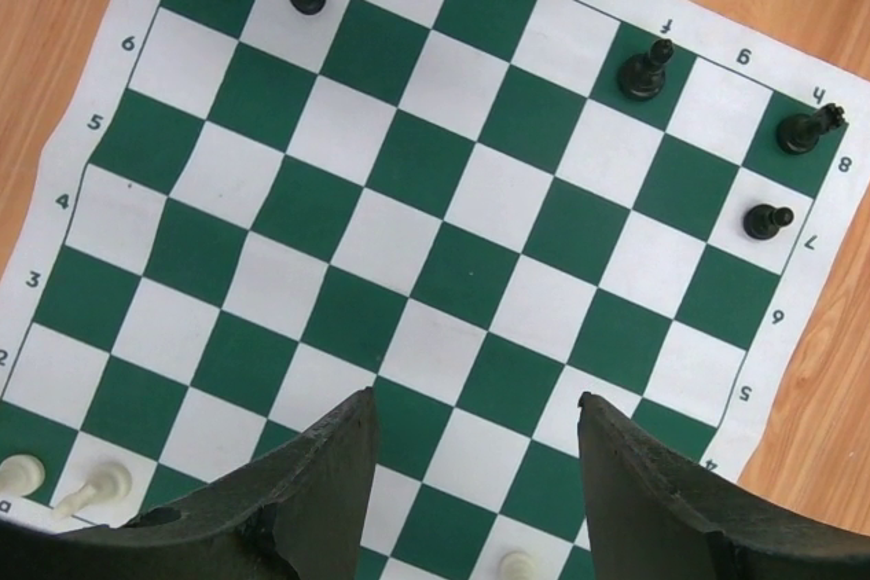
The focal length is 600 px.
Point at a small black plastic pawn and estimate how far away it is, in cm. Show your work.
Pixel: (766, 219)
Endpoints: (744, 222), (792, 222)
Size in the image = 792 − 744 = 48 px
True size ≈ 2.1 cm
Distance from the camera = focal length × true size ÷ size in the image = 600 × 2.1 ÷ 48 = 26.2 cm
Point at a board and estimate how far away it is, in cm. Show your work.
Pixel: (364, 198)
Endpoints: (44, 152), (765, 423)
Size in the image = √((765 − 44)² + (423 − 152)²) = 770 px
True size ≈ 33.7 cm
Distance from the camera = focal length × true size ÷ size in the image = 600 × 33.7 ÷ 770 = 26.3 cm
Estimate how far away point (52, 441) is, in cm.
26.0
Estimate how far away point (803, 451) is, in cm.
27.0
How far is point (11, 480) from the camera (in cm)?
25.2
